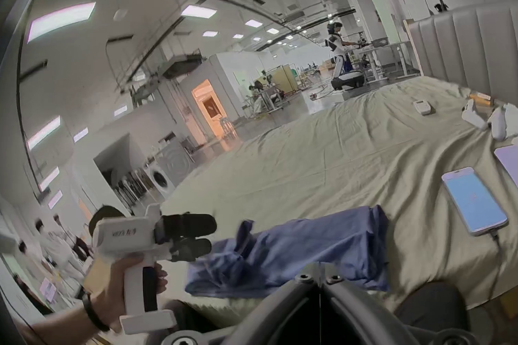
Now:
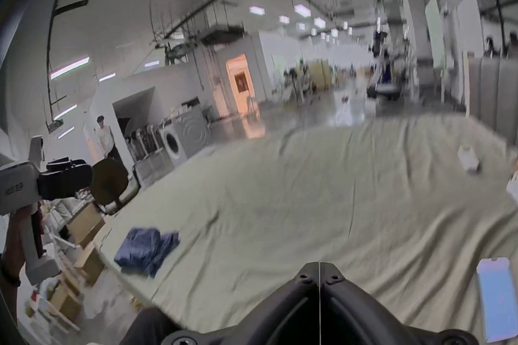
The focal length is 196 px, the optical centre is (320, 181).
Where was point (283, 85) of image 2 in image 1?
[251, 99]
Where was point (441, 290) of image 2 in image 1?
[411, 204]
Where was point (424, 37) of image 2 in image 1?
[375, 19]
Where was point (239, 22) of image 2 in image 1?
[195, 50]
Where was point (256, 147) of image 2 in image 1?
[237, 154]
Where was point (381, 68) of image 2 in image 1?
[341, 59]
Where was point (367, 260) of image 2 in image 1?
[342, 201]
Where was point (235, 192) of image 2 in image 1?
[225, 191]
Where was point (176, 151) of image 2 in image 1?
[165, 185]
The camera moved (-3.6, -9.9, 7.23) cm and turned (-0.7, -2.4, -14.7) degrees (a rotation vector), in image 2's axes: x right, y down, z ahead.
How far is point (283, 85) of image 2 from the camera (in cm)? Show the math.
Same point in image 1: (251, 99)
Lens distortion: too large to triangulate
Depth ≈ 639.5 cm
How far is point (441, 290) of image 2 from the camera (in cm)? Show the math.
Same point in image 1: (411, 204)
Lens distortion: too large to triangulate
Depth ≈ 25.0 cm
